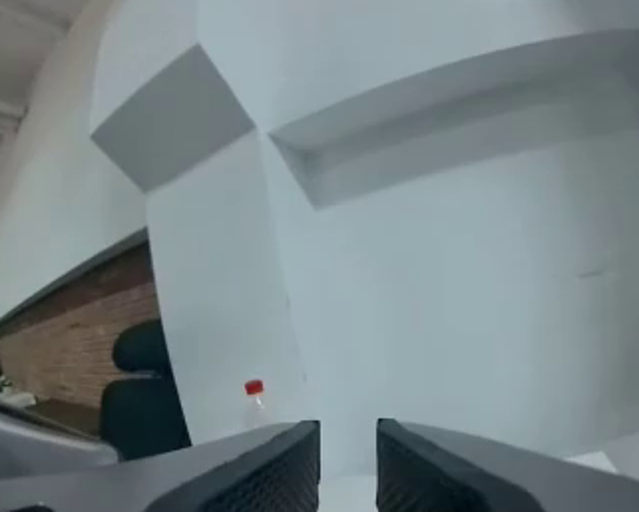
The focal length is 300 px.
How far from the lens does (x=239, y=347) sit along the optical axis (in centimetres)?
57.6

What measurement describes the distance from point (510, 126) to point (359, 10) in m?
0.380

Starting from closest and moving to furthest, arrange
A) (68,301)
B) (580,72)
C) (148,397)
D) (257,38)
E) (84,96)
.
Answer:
1. (580,72)
2. (257,38)
3. (148,397)
4. (84,96)
5. (68,301)

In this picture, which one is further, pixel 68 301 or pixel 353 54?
pixel 68 301

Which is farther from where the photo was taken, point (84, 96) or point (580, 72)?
point (84, 96)

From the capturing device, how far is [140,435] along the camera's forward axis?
0.760 metres

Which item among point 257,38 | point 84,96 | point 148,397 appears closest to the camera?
point 257,38

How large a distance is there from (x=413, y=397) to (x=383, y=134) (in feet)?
1.897

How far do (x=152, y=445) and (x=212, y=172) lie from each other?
772 mm

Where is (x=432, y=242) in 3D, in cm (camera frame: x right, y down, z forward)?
(23.0, -2.9, 58.4)

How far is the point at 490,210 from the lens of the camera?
0.536 metres

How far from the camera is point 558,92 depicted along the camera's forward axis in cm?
46.8

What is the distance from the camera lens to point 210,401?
61.6 centimetres

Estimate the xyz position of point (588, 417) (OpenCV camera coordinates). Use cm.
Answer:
(53.0, 31.8, 41.9)

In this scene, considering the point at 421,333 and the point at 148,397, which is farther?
the point at 148,397

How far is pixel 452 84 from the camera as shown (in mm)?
507

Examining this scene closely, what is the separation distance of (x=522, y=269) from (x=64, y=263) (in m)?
1.545

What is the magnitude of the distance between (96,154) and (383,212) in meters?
1.060

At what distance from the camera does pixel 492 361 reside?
1.706ft

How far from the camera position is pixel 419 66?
0.460m

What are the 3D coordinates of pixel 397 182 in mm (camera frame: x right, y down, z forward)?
(164, -158, 619)

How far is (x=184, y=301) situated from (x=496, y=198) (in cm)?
69.9

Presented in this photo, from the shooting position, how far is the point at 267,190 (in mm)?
557
